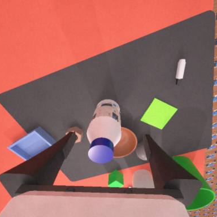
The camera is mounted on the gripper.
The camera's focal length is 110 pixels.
**In the wrist camera image, does the gripper need to move up or down to point straight at the tray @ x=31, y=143?**
down

**depth of the plug @ x=180, y=71
Answer in mm. A rough figure will do.**
193

**How far ahead of your fingertips is the tile @ x=158, y=113, counting only the way the gripper faces? Answer in mm. A rough figure will do.**
112

**State the lateral offset of the bowl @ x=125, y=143 with respect to the gripper tips. Answer in mm. A rough figure will do.**
25 to the right

**Tool tip moves 100mm along its heading. Still short of the cube @ x=116, y=179 afterwards? Return a boolean.**
false

**Along the approach axis only, how far from the fingertips to the tray? Answer in mm. A rough figure will do.**
101

**40mm forward along the gripper axis — would that still leave it short of the nut? Return a boolean.**
true

